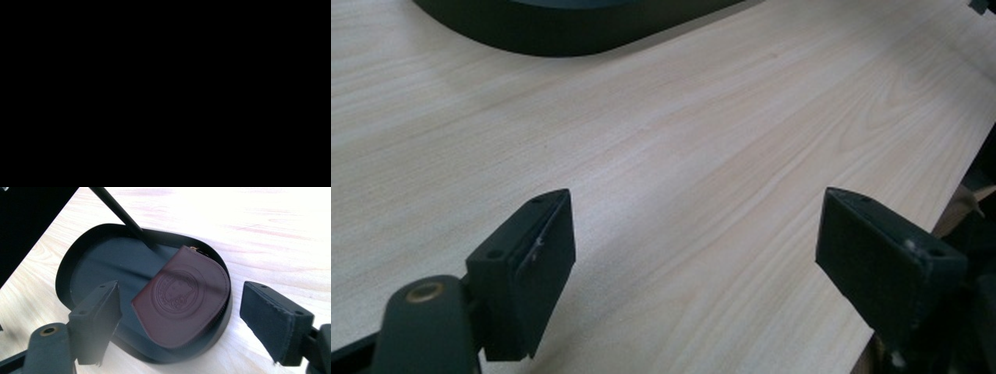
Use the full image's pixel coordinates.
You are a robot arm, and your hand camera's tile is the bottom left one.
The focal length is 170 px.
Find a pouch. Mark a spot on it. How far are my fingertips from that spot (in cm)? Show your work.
Where the fingertips would meet: at (178, 290), depth ~ 11.2 cm
Pouch: at (195, 304), depth ~ 17.2 cm
Forward = object depth - fingertip depth = 17.2 - 11.2 = 6.0 cm
Right of the fingertips ~ 2.2 cm
Down from the fingertips ~ 1.8 cm
Total distance = sqrt(forward**2 + right**2 + down**2) = sqrt(6.0**2 + 2.2**2 + 1.8**2) = 6.6 cm
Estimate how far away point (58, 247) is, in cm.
39.0
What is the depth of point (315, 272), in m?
0.168
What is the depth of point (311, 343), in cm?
6.3
